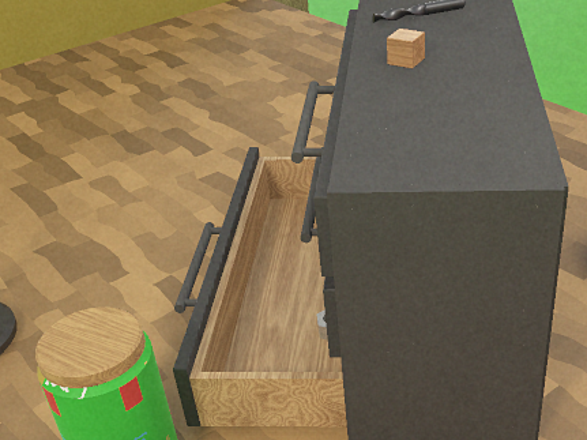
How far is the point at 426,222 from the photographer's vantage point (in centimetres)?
56.2

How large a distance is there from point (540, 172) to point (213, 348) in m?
0.350

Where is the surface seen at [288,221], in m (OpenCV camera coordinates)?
(-0.006, 0.002, 1.000)

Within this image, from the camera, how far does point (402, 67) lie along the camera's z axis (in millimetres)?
732

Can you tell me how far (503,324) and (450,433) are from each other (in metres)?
0.131

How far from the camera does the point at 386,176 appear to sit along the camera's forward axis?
572 mm

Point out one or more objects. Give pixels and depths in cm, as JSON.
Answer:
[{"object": "jar", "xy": [105, 397], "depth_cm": 60.8}]

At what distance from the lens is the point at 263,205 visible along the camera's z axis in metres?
1.003

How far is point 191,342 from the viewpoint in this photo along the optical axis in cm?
71.9

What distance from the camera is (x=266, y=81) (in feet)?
4.587

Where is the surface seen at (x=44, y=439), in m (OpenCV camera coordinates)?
(-0.229, 0.202, 0.754)

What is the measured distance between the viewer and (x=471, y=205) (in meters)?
0.550

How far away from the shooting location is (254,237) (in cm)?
94.2
